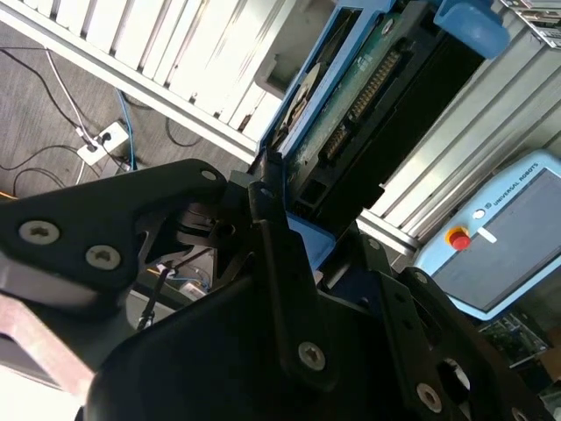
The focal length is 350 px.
From the viewpoint of this photo, point (251, 359) is 6.7 cm away.
For point (342, 222) versus point (465, 181), closer to the camera is point (342, 222).
Comparing point (109, 119) and point (437, 215), the smaller distance from the camera belongs to point (437, 215).
The distance separating point (437, 215) and point (495, 39) is roughly 54.2 cm.
